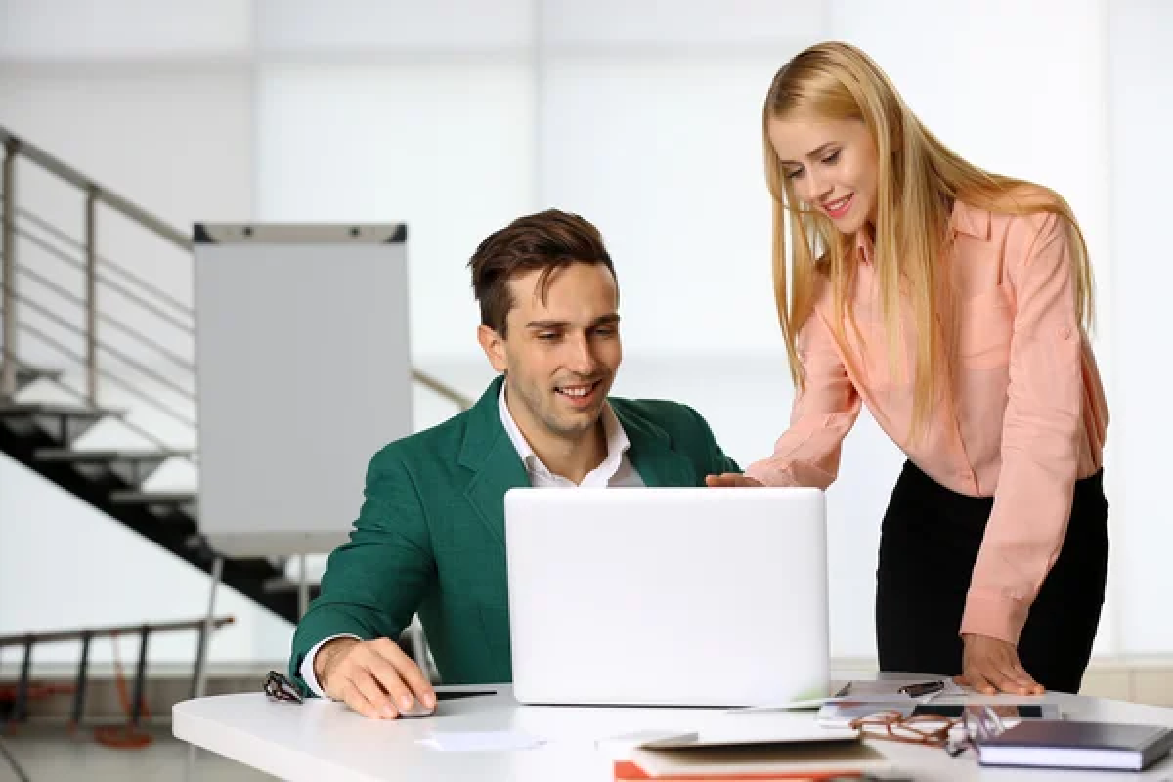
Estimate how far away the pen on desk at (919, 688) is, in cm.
375.4
